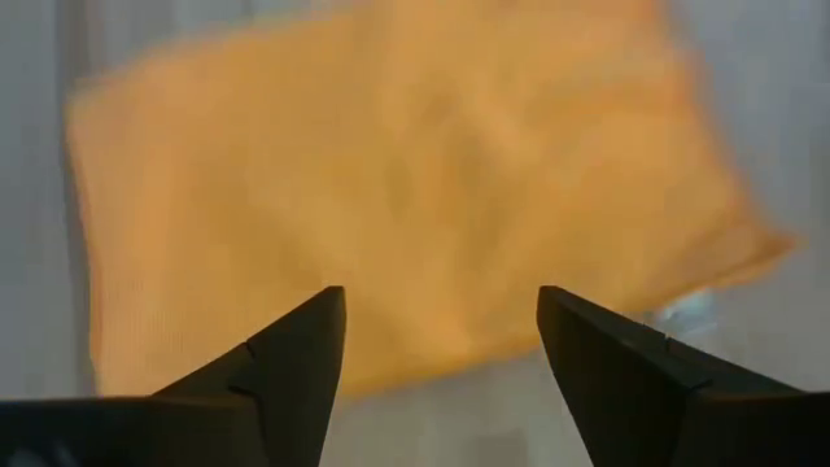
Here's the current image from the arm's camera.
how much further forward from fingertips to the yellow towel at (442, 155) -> 10.5 cm
